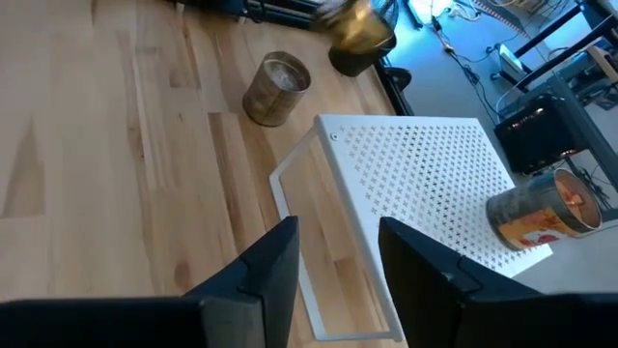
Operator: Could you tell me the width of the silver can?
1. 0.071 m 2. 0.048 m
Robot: 1. 0.071 m
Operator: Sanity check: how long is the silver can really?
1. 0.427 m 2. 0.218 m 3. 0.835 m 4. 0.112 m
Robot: 4. 0.112 m
